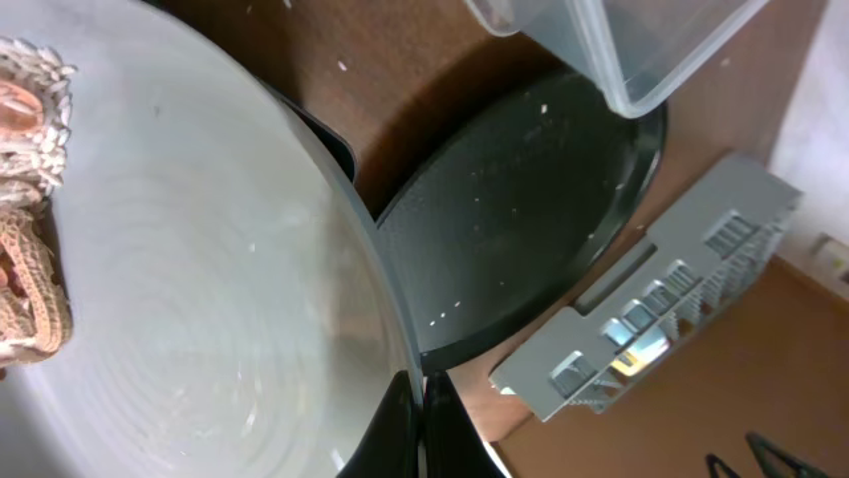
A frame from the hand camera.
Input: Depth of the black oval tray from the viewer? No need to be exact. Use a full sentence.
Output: In this image, the depth of the black oval tray is roughly 0.38 m.
